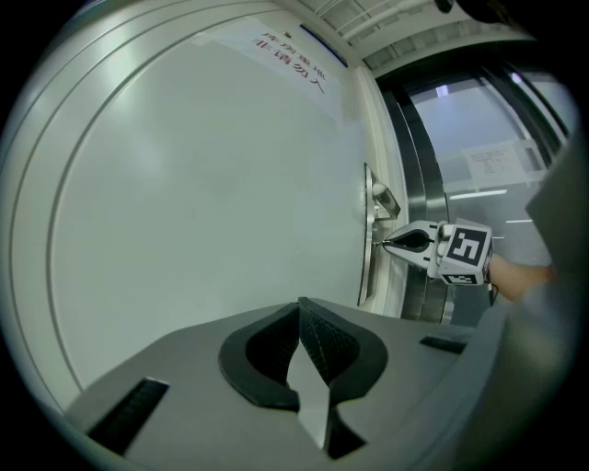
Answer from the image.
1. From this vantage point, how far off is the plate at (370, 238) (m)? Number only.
0.278
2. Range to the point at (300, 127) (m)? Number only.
0.172
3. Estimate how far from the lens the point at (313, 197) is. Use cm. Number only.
18.2
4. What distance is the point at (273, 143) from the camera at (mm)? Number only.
144
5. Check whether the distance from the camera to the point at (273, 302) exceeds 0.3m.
Nope.
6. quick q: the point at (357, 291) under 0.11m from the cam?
Nope.
